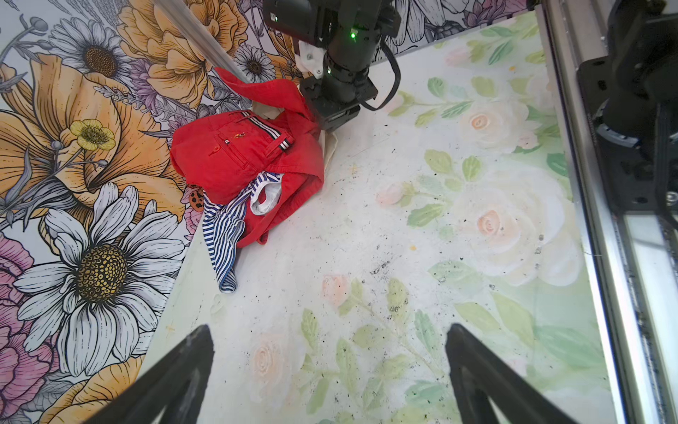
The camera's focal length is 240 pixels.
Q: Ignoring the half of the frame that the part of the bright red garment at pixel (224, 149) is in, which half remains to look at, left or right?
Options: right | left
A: right
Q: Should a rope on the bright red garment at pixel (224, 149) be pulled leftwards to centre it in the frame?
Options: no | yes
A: no
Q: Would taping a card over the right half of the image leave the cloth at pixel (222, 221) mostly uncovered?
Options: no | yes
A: yes
